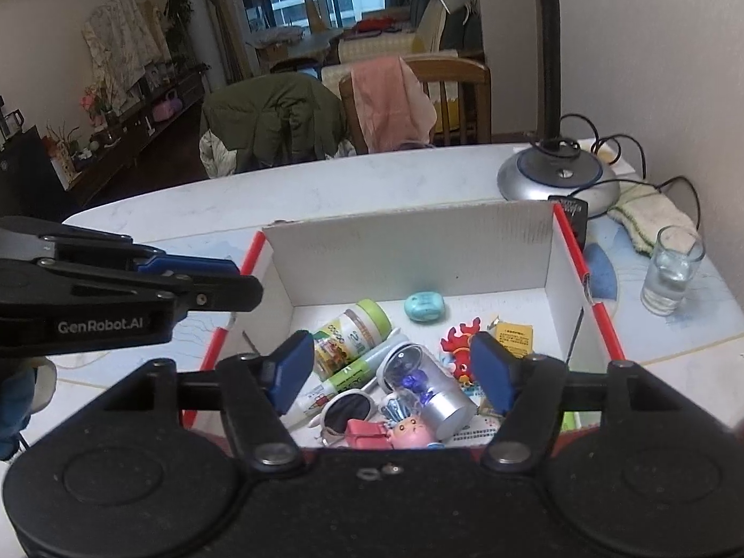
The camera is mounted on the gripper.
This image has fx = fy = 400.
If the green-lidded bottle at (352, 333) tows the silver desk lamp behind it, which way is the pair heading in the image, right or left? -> left
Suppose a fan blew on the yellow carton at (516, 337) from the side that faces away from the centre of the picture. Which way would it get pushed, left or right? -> left
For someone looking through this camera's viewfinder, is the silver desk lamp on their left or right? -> right
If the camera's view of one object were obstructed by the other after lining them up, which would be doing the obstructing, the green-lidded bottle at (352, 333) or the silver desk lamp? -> the green-lidded bottle
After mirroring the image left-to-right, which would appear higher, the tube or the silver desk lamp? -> the silver desk lamp
